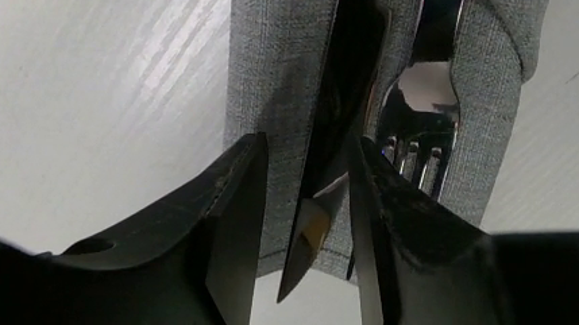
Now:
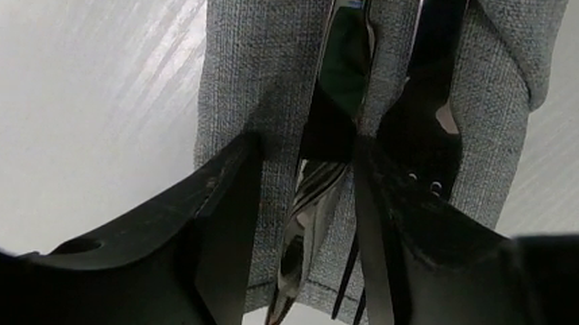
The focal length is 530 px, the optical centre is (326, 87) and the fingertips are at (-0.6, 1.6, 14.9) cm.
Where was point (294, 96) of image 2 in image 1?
[313, 78]
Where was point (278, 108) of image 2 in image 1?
[298, 92]
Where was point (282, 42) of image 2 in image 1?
[305, 23]
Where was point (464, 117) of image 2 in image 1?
[464, 88]
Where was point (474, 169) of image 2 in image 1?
[472, 135]
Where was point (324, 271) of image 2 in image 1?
[335, 239]
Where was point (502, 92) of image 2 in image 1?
[498, 63]
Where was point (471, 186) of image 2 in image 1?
[470, 152]
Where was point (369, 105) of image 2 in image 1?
[377, 81]
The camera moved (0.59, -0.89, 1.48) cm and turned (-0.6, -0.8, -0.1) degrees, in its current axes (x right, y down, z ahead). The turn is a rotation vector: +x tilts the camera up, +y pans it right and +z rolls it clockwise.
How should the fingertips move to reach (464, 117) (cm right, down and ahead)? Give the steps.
Same point in image 1: (464, 88)
Lens distortion: small
With the camera's turn undone = (464, 88) rotated by (0.6, 0.8, 0.1) degrees = (472, 83)
Disparity in y = 83 - 117 = -34 px
Pixels from centre = 83 - 87 = -4 px
Depth = (focal length · move down - pixels from centre · move ahead) / disparity = (530 · (-0.89) - (-4) · 1.48) / (-34) = (-471.7 - (-5.92)) / (-34) = -465.78 / (-34) = 13.7 cm
Right of the camera = (x - centre x) · depth / focal length = (464 - 326) · 13.7 / 530 = 3.6 cm
Down from the camera = (y - centre y) · depth / focal length = (117 - 87) · 13.7 / 530 = 0.8 cm
From the fingertips = (right, down, depth) - fingertips = (3.6, 0.8, 13.7) - (-0.6, 1.6, 14.9) = (4.2, -0.8, -1.2) cm
Between the fingers? maybe
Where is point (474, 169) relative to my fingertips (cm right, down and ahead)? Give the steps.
Same point in image 1: (472, 135)
Lens distortion: small
With the camera's turn undone = (472, 135) rotated by (0.6, 0.8, 0.1) degrees = (480, 130)
Disparity in y = 130 - 169 = -39 px
Pixels from centre = 130 - 87 = 43 px
Depth = (focal length · move down - pixels from centre · move ahead) / disparity = (530 · (-0.89) - 43 · 1.48) / (-39) = (-471.7 - 63.64) / (-39) = -535.34 / (-39) = 13.7 cm
Right of the camera = (x - centre x) · depth / focal length = (474 - 326) · 13.7 / 530 = 3.8 cm
Down from the camera = (y - centre y) · depth / focal length = (169 - 87) · 13.7 / 530 = 2.1 cm
From the fingertips = (right, down, depth) - fingertips = (3.8, 2.1, 13.7) - (-0.6, 1.6, 14.9) = (4.4, 0.5, -1.2) cm
Between the fingers? maybe
